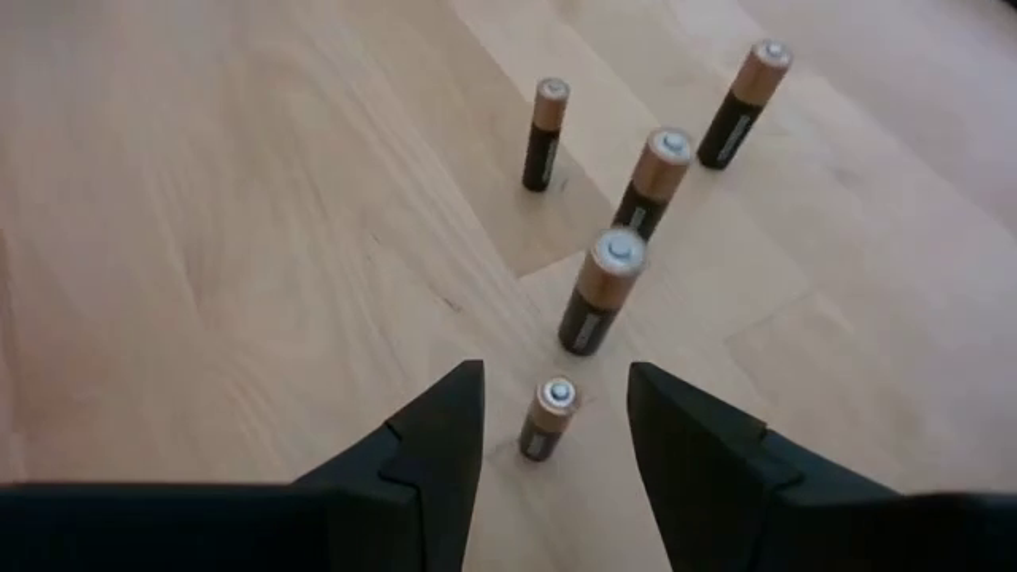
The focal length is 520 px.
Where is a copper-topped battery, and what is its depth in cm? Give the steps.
Location: (768, 61)
Edge pixels: (743, 61), (779, 82)
Size in pixels = sqrt((779 - 743)^2 + (82 - 61)^2) = 42 px
True size ≈ 1.3 cm
Distance = focal length * true size / size in pixels = 520 * 1.3 / 42 = 16.1 cm
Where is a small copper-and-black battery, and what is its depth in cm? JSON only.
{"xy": [552, 88], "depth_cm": 15.0}
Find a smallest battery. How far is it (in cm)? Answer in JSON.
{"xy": [556, 399], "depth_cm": 10.5}
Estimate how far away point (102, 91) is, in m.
0.192
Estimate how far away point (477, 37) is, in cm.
22.8
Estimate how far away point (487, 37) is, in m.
0.229
